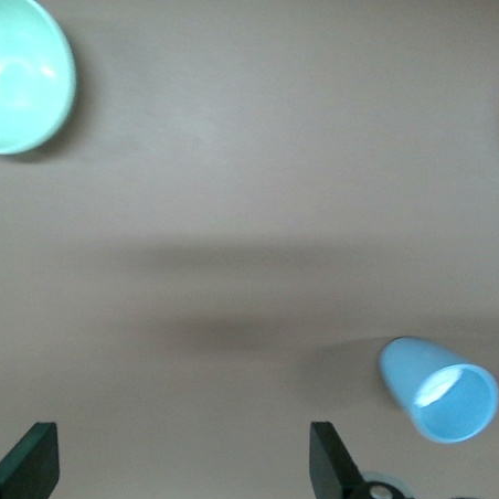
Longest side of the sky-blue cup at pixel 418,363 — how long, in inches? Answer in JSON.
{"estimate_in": 4.6}
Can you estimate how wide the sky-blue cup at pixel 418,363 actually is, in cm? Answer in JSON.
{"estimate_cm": 7.5}
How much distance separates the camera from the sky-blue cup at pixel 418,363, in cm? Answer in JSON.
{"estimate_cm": 40.8}
